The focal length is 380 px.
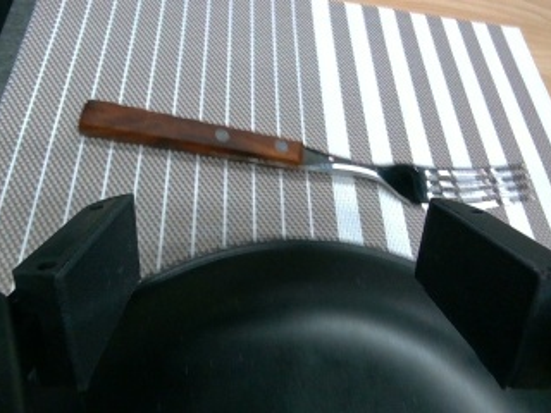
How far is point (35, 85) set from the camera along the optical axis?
6.48 inches

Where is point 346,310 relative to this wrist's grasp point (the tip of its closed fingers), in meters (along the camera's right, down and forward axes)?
(0.026, 0.030, 0.024)

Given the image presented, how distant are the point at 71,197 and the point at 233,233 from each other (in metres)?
0.068

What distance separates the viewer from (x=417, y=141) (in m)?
0.203

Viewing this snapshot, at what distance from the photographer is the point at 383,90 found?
0.704ft

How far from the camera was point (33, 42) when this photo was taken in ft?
0.573

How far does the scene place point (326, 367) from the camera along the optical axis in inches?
5.24

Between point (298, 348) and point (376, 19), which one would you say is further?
point (376, 19)

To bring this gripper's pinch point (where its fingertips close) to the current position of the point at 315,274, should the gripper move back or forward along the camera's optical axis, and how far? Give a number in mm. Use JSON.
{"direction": "forward", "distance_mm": 20}

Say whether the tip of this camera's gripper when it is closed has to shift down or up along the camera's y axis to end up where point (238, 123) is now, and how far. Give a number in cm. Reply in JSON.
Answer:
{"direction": "up", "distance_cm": 4.8}

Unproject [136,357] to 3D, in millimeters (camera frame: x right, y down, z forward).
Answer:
(-43, 47, 113)

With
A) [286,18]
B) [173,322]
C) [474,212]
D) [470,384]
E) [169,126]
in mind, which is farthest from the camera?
[286,18]

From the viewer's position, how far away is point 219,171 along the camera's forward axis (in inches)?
6.60

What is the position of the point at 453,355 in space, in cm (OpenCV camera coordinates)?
(6.4, 5.4, 14.1)

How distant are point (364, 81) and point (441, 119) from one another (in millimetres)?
48

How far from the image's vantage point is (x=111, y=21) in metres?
0.192

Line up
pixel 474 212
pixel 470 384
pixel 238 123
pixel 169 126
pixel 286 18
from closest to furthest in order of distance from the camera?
pixel 474 212 → pixel 470 384 → pixel 169 126 → pixel 238 123 → pixel 286 18

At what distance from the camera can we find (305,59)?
212 millimetres

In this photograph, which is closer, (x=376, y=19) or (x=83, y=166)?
(x=83, y=166)

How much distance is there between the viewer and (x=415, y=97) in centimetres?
21.8

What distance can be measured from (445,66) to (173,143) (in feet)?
0.576

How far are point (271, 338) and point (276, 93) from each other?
0.404 feet

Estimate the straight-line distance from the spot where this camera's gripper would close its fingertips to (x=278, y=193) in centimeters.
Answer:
5.8

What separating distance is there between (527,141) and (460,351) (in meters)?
0.143

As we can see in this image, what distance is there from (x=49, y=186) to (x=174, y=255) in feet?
0.196

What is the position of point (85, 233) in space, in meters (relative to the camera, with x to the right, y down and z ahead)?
(-0.039, 0.005, 0.074)
